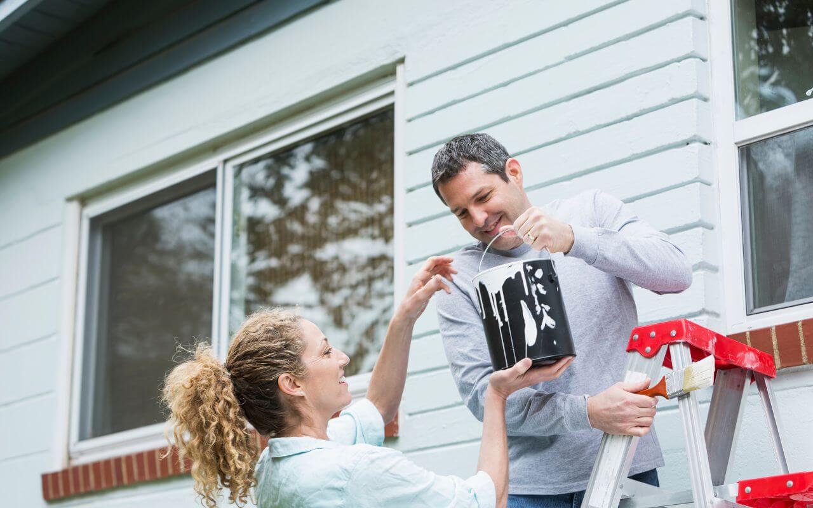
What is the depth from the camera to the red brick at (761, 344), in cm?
271.7
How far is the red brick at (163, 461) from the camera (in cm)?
440.6
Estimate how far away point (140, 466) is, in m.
4.53
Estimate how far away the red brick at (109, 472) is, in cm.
468.8
